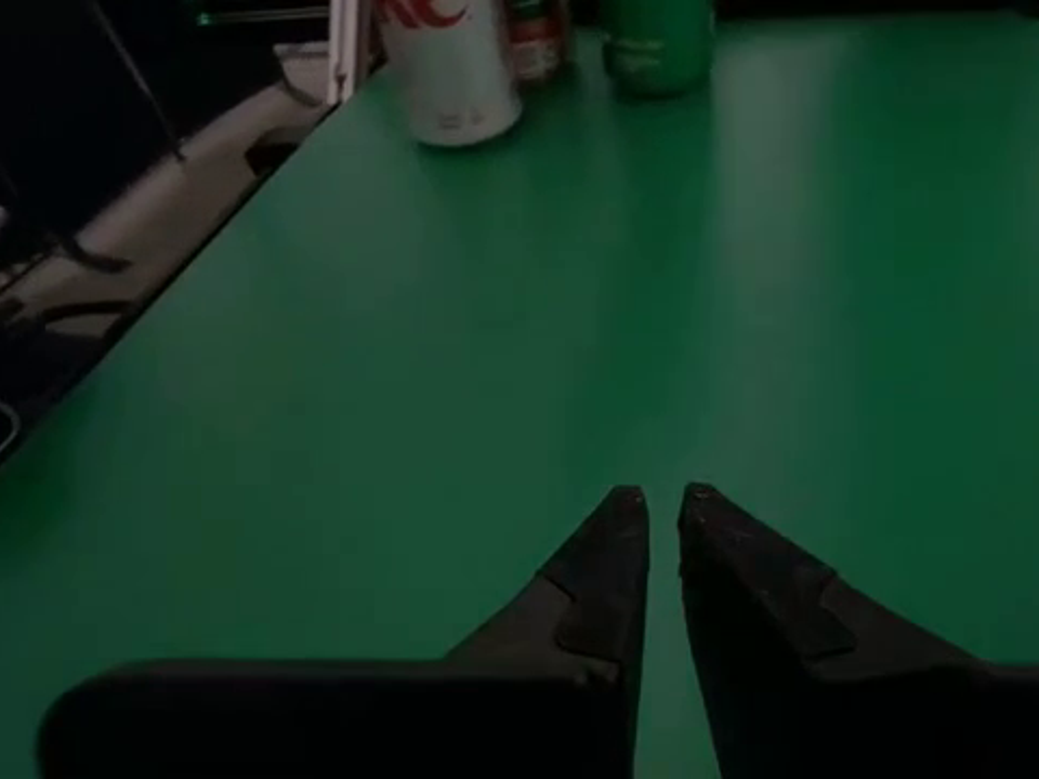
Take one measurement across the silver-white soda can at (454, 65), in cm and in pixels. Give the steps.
Actual size ≈ 6.1 cm
Endpoints: (394, 77), (507, 56)
Size in pixels = sqrt((507 - 394)^2 + (77 - 56)^2) = 115 px
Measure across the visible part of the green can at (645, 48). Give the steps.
Actual size ≈ 6.2 cm
Endpoints: (605, 48), (711, 48)
Size in pixels = 711 - 605 = 106 px
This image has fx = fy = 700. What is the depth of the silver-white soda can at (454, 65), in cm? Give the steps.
Distance = focal length * actual size / size in pixels = 700 * 6.1 / 115 = 37.1 cm
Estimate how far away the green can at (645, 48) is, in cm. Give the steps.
Distance = focal length * actual size / size in pixels = 700 * 6.2 / 106 = 40.9 cm
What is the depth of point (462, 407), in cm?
26.3
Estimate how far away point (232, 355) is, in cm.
30.1
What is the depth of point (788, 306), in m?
0.278
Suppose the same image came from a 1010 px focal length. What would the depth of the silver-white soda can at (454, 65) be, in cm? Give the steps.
Distance = focal length * actual size / size in pixels = 1010 * 6.1 / 115 = 53.6 cm
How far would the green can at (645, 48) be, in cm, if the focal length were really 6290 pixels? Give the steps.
Distance = focal length * actual size / size in pixels = 6290 * 6.2 / 106 = 367.9 cm
